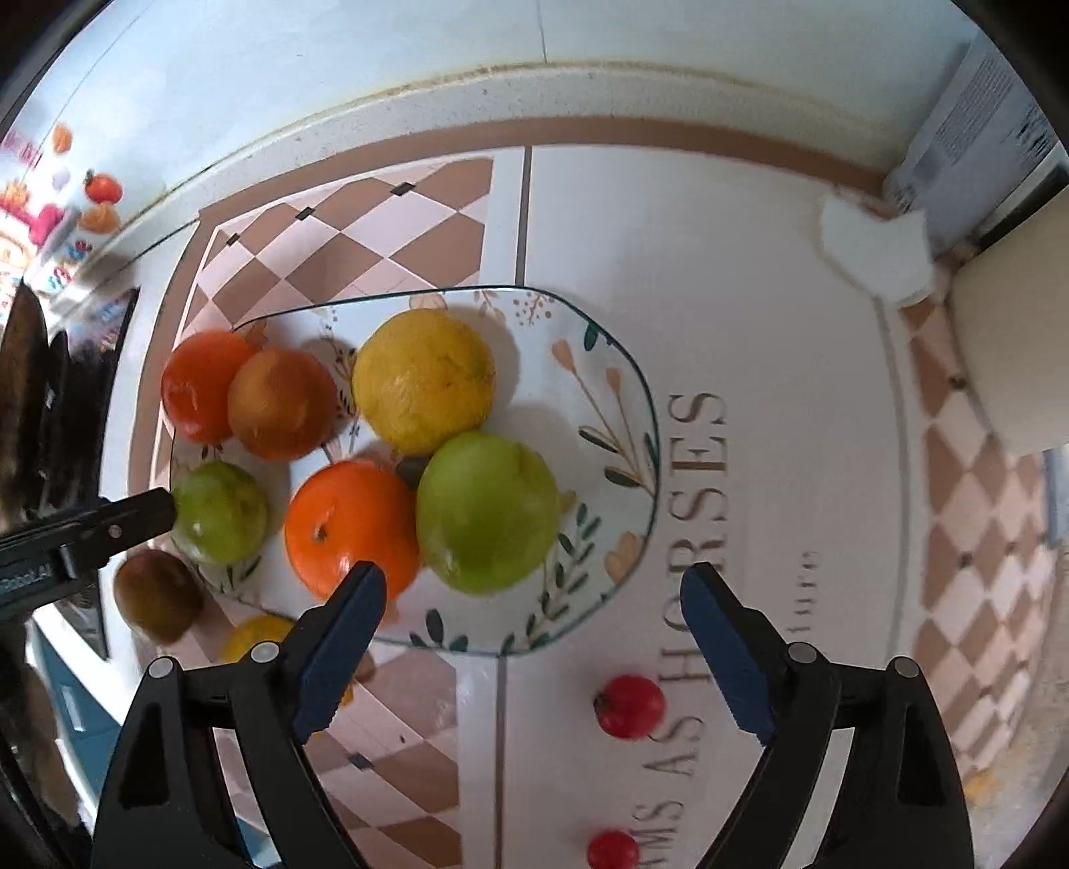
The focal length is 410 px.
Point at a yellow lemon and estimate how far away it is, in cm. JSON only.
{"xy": [425, 369], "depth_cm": 14.2}
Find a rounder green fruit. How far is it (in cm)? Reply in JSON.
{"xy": [488, 514], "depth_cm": 13.0}
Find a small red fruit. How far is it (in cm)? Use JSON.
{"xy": [629, 707], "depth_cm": 14.8}
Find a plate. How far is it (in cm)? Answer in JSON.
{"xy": [573, 394], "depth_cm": 18.0}
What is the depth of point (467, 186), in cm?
21.9
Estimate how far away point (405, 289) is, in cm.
21.2
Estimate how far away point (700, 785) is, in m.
0.155
